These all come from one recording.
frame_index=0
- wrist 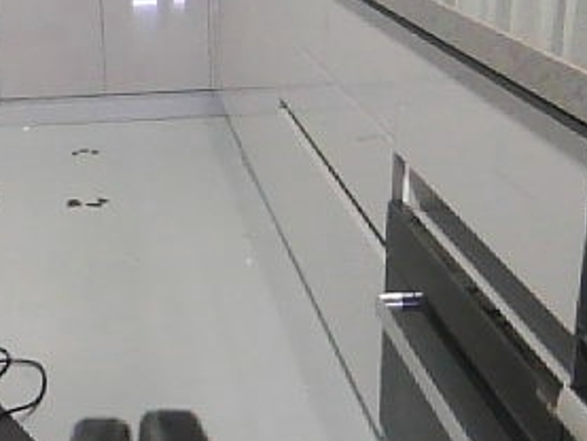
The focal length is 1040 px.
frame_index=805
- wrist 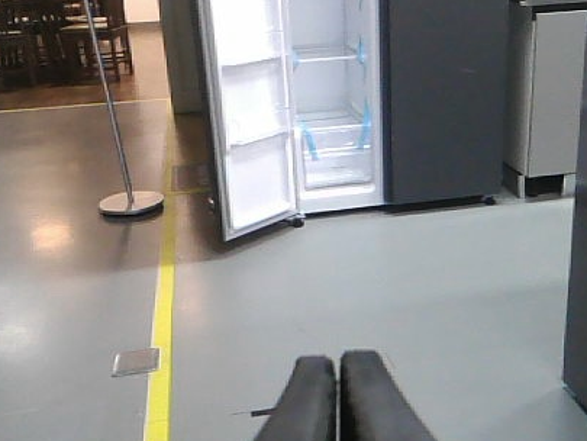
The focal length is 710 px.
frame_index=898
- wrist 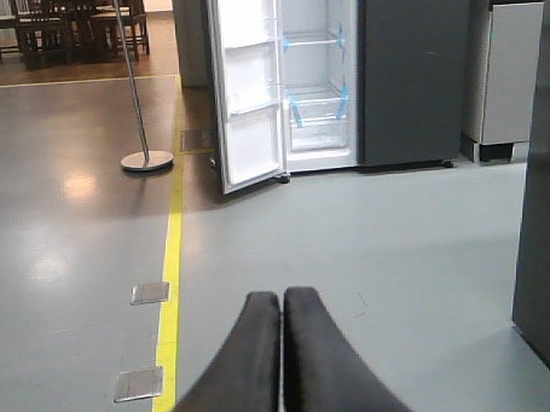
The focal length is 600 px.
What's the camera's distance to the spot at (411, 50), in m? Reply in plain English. The depth of the spot at (411, 50) is 2.57m.
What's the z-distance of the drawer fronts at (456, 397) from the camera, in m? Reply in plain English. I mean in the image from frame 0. The depth of the drawer fronts at (456, 397) is 1.25m.
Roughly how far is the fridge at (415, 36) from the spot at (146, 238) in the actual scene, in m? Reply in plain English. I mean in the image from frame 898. The 3D distance between the fridge at (415, 36) and the spot at (146, 238) comes to 1.41m.
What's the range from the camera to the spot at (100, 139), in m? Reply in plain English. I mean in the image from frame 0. The camera depth at the spot at (100, 139) is 3.66m.
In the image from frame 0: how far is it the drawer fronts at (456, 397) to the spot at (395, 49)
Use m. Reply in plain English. Straight-line distance, the drawer fronts at (456, 397) to the spot at (395, 49): 0.48m.
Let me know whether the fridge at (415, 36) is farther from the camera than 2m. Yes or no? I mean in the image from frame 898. yes
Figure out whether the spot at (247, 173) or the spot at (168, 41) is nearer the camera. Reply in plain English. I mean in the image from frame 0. Looking at the spot at (168, 41) and the spot at (247, 173), the camera sits closer to the spot at (247, 173).
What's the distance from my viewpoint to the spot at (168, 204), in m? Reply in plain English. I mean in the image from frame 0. Measured from the camera, the spot at (168, 204) is 3.03m away.
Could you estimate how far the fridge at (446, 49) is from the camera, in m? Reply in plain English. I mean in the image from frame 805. The camera is separated from the fridge at (446, 49) by 2.60m.
